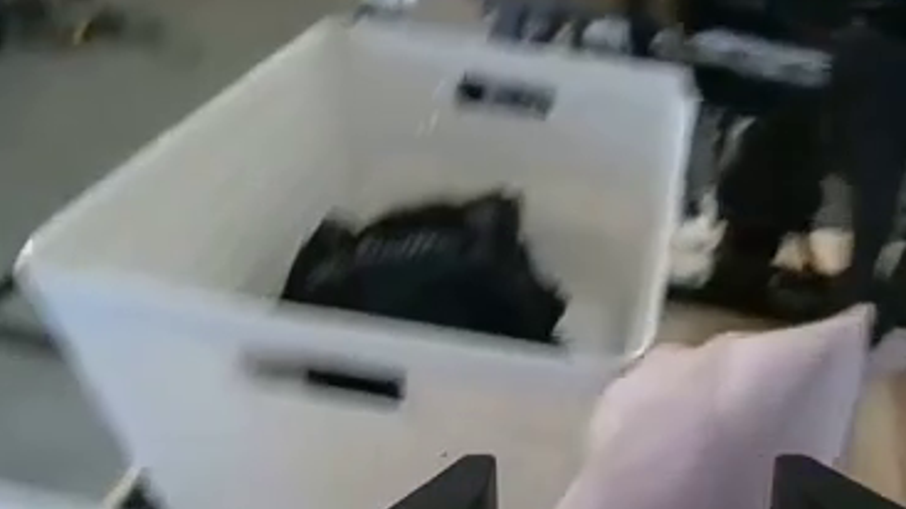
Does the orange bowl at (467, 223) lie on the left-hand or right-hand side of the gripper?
There isn't an orange bowl in this view.

